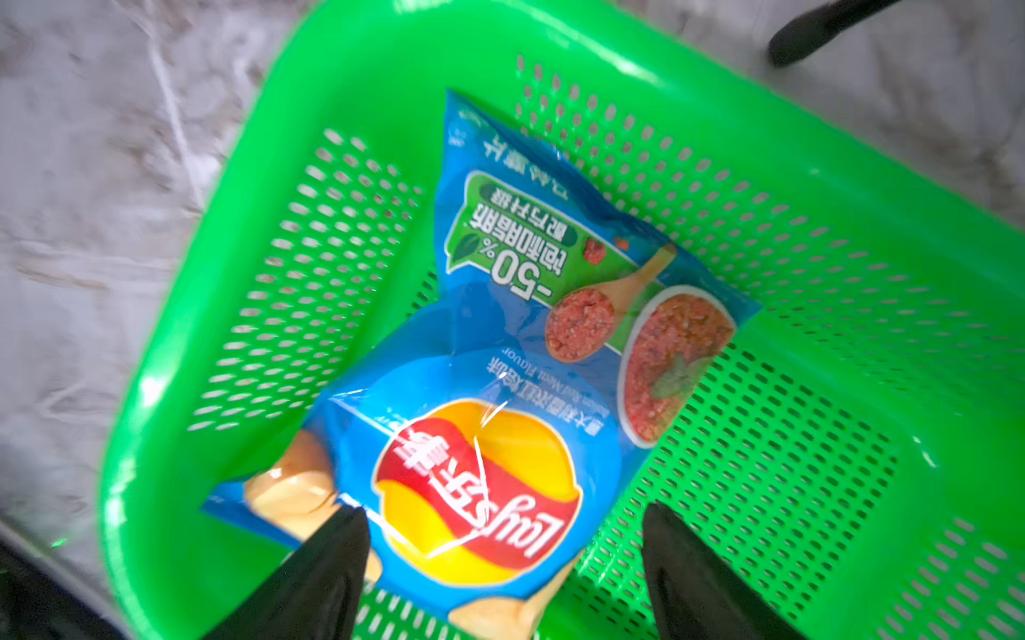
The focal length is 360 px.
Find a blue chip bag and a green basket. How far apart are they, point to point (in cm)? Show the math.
Blue chip bag: pixel (489, 432), depth ≈ 12.8 cm
Green basket: pixel (838, 458), depth ≈ 19.4 cm
Offset in the image plane ≈ 19.0 cm
Depth offset = 19.4 - 12.8 = 6.6 cm
Straight-line distance = √(offset in the image plane² + depth offset²) = √(19.0² + 6.6²) = 20.1 cm
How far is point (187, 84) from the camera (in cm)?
22.8
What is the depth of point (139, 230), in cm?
23.7
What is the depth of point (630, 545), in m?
0.208
